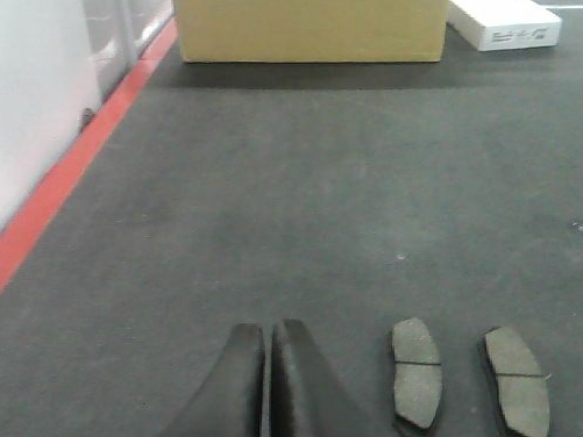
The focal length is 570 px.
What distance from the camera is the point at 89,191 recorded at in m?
0.656

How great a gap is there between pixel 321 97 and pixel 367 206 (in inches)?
12.16

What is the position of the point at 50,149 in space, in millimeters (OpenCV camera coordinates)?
(-309, -89, 731)

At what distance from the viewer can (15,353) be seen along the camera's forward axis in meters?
0.448

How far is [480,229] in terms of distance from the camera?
57.6cm

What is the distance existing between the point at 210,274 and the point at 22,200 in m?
0.281

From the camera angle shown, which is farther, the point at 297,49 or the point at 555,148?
the point at 297,49

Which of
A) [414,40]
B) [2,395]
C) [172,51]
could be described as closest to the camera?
[2,395]

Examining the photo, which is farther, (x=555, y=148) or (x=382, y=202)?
(x=555, y=148)

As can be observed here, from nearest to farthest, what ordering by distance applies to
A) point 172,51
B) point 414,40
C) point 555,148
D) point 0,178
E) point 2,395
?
1. point 2,395
2. point 0,178
3. point 555,148
4. point 414,40
5. point 172,51

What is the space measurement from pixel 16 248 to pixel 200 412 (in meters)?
0.549

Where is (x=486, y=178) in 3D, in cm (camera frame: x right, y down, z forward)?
(21.8, -4.5, 65.8)

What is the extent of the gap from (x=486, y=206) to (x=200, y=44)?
0.587 metres

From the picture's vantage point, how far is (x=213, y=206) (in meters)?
0.624

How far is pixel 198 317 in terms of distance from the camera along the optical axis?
47.9cm

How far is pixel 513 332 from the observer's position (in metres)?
0.445

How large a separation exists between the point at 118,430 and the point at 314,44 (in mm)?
739

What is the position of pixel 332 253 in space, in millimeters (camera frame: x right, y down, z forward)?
(38, 34, 548)

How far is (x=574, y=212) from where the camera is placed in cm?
59.6

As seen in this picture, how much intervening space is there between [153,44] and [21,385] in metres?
0.842

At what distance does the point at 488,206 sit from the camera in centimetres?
61.1

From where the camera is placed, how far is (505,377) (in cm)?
41.0
